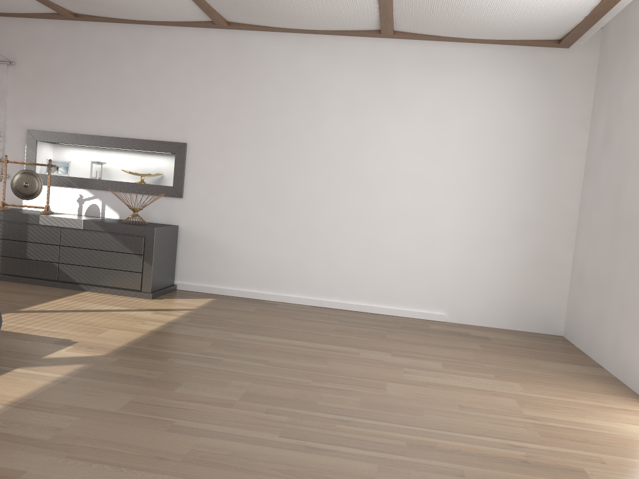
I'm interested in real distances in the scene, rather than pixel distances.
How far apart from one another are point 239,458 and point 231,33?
403 centimetres

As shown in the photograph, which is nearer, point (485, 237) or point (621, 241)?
point (621, 241)

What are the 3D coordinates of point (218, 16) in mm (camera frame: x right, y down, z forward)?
(-820, -1804, 4476)

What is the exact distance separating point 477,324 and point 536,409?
203 centimetres

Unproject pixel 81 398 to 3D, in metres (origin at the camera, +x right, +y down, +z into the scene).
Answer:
(-1.05, 0.70, 2.43)

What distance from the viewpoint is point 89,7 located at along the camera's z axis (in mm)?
4486

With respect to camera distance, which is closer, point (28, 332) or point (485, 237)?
point (28, 332)

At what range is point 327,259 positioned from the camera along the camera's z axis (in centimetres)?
501

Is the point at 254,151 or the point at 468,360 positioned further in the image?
the point at 254,151

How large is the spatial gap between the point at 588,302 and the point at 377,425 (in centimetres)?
256

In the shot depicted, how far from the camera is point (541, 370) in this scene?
11.9ft

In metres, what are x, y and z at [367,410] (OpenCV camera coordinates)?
(0.23, 0.81, 2.61)

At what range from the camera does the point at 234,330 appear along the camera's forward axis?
3.87 m

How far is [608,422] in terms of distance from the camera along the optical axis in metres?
2.76

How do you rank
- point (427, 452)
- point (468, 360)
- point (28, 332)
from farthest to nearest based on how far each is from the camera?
point (468, 360) > point (28, 332) > point (427, 452)

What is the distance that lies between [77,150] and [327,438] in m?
4.44

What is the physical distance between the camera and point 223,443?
2.13 meters

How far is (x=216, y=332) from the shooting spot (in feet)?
12.4

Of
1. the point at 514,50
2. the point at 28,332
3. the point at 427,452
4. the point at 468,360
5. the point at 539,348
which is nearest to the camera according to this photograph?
the point at 427,452

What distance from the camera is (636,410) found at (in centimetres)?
300

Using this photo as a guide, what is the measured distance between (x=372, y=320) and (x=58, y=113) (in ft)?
11.6

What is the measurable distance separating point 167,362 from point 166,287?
2.02 metres

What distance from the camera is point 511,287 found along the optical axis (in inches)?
189
